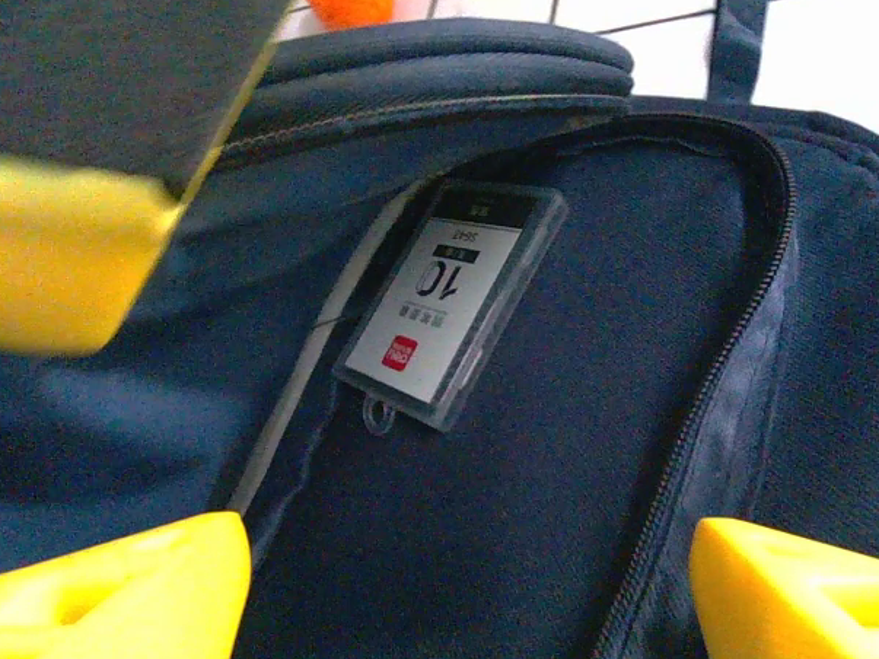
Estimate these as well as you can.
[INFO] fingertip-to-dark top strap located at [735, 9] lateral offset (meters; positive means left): -0.15
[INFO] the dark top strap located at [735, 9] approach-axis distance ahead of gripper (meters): 0.29
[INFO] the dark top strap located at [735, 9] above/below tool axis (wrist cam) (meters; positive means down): -0.09
